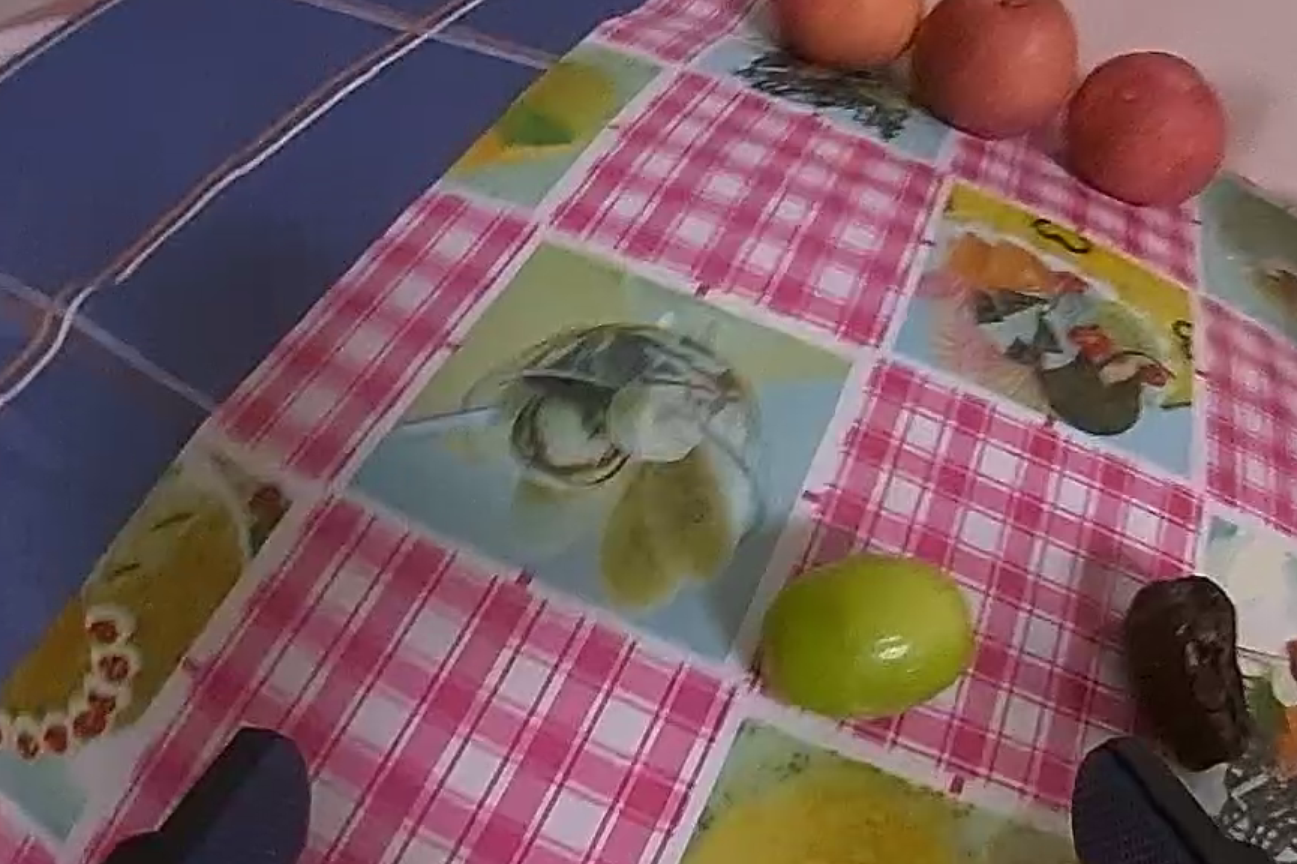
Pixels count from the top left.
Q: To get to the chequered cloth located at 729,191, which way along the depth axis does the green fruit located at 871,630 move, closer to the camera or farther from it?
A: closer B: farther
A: B
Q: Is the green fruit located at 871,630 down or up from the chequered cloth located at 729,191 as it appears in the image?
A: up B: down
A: B
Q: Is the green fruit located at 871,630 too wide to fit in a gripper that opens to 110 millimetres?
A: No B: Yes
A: A
